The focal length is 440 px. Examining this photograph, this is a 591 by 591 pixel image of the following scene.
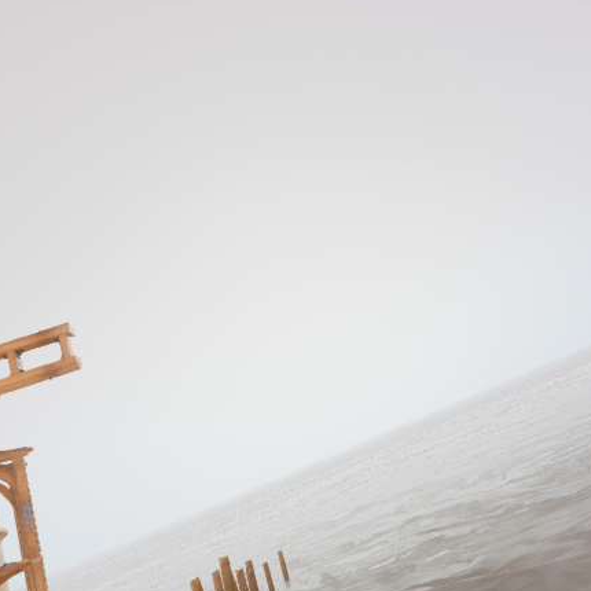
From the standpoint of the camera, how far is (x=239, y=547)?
4009 cm

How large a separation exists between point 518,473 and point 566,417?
15.2 meters

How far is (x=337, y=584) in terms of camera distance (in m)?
16.0

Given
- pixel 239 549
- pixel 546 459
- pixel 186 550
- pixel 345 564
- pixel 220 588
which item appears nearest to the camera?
pixel 220 588

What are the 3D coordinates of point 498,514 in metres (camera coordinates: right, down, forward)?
(7.78, 8.42, 15.56)

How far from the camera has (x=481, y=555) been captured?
12.4 m

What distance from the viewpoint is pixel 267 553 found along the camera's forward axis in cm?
3031

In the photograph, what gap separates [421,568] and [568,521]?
489 cm

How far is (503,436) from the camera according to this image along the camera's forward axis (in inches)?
1449

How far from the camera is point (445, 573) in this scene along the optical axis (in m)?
12.3

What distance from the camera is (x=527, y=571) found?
397 inches

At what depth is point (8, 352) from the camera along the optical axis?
9.77 metres

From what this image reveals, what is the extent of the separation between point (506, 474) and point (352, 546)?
876 cm

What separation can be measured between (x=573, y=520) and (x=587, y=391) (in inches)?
1557

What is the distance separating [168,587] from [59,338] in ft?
110

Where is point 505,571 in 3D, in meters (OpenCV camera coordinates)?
(5.55, 7.29, 10.66)

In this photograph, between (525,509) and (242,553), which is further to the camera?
(242,553)

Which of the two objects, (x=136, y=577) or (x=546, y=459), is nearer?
(x=546, y=459)

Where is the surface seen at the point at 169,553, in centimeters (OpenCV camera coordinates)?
(-2000, 4266, 7327)

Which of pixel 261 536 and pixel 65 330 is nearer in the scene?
pixel 65 330

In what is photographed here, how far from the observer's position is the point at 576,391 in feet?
159

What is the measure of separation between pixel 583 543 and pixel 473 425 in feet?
196

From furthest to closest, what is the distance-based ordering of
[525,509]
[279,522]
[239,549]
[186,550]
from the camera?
[186,550], [279,522], [239,549], [525,509]
